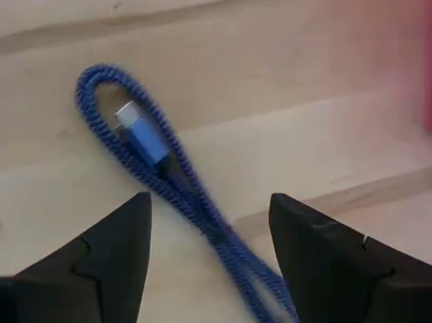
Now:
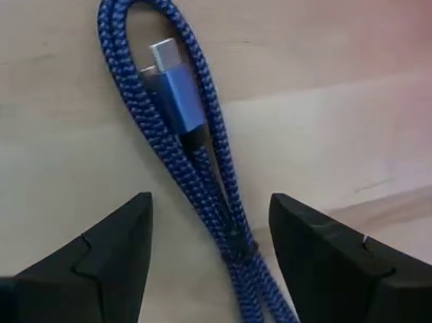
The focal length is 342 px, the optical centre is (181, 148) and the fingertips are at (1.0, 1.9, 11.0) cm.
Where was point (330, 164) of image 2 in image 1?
[303, 165]
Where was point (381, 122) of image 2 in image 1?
[342, 132]
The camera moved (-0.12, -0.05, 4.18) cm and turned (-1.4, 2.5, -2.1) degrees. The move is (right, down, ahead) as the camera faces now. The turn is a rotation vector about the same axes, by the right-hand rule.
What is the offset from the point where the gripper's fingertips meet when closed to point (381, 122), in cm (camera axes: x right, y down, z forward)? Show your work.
In image 1: (342, 132)
Lens distortion: small
With the camera's turn undone = (342, 132) rotated by (1.4, -2.5, 2.1) degrees = (325, 130)
Parallax in x = 325 - 381 = -56 px
Pixels from centre = 325 - 181 = 144 px
Depth = (focal length * move right - pixels from centre * move ahead) / parallax = (342 * (-0.12) - 144 * 4.18) / (-56) = (-41.04 - 601.92) / (-56) = -642.96 / (-56) = 11.5 cm
Right of the camera = (x - centre x) * depth / focal length = (381 - 181) * 11.5 / 342 = 6.7 cm
Down from the camera = (y - centre y) * depth / focal length = (122 - 148) * 11.5 / 342 = -0.9 cm
Offset = (right, down, depth) - fingertips = (6.7, -0.9, 11.5) - (1.0, 1.9, 11.0) = (5.7, -2.8, 0.5) cm
If I closed now, would that point be between the fingertips? no
